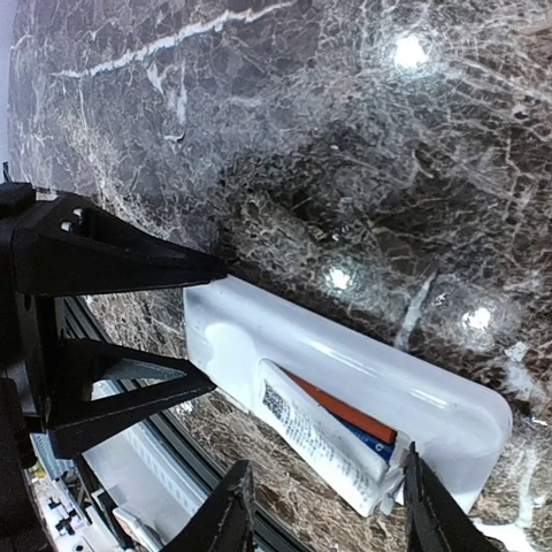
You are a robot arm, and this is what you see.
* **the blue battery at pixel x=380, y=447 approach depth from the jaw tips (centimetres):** 0.6
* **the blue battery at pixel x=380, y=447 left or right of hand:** right
